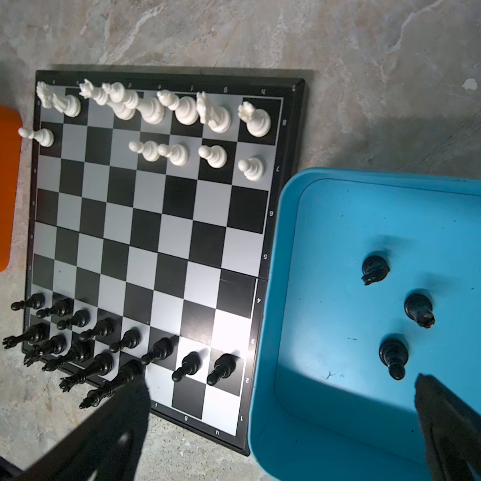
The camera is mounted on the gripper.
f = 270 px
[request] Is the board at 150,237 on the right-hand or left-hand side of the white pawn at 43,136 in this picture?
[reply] right
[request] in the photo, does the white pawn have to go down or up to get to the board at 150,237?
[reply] down
